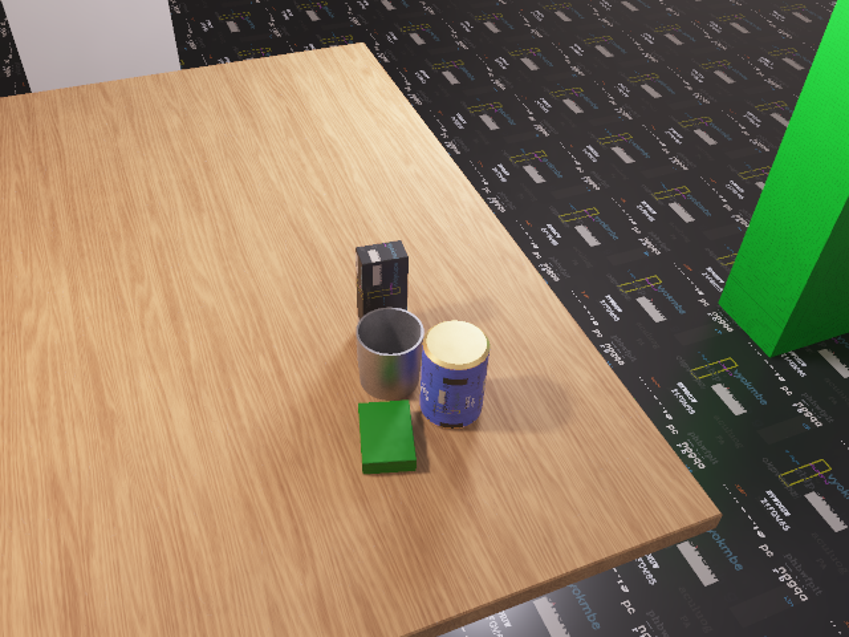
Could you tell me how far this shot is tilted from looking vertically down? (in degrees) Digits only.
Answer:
46
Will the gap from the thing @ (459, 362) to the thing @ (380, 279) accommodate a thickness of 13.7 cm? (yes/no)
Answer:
No.
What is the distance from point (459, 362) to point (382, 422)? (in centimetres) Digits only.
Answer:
12.1
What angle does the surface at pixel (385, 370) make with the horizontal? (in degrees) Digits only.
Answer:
88
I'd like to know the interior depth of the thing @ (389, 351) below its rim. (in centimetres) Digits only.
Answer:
7.4
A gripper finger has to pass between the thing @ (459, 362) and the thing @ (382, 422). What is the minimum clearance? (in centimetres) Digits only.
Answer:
1.4
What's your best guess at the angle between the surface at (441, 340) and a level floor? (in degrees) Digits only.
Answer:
0
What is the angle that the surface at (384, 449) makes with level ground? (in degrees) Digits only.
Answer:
0
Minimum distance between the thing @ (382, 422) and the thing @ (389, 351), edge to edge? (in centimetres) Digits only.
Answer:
1.7
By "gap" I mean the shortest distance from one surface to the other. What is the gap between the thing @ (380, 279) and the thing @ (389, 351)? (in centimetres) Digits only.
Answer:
2.2
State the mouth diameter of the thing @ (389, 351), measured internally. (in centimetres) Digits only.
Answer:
7.3
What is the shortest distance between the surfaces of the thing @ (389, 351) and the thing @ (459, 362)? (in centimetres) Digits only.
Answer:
0.9
